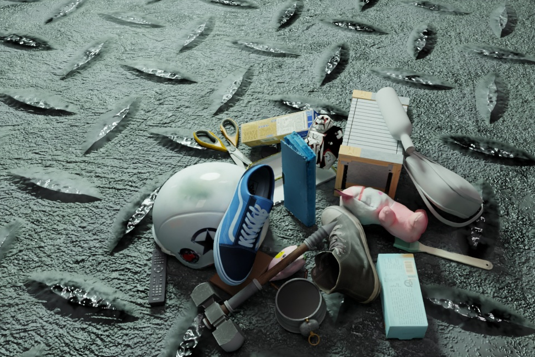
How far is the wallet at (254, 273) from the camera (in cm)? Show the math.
Edges: (216, 286), (272, 257)
Physical span: about 13.5 cm
Span in the image = sqrt((272 - 216)^2 + (286 - 257)^2) = 63 px
Focal length: about 510 px
Distance = focal length * physical span / span in the image = 510 * 13.5 / 63 = 109.3 cm
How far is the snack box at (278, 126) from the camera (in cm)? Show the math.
Edges: (240, 131), (317, 115)
Physical span: about 20.2 cm
Span in the image = sqrt((317 - 240)^2 + (131 - 115)^2) = 79 px
Distance = focal length * physical span / span in the image = 510 * 20.2 / 79 = 130.4 cm
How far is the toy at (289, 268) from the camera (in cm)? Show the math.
Edges: (270, 280), (304, 259)
Physical span: about 8.4 cm
Span in the image = sqrt((304 - 270)^2 + (280 - 259)^2) = 40 px
Distance = focal length * physical span / span in the image = 510 * 8.4 / 40 = 107.1 cm
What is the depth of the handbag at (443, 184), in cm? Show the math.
Edges: (403, 163), (481, 213)
Physical span: about 22.0 cm
Span in the image = sqrt((481 - 403)^2 + (213 - 163)^2) = 93 px
Distance = focal length * physical span / span in the image = 510 * 22.0 / 93 = 120.6 cm
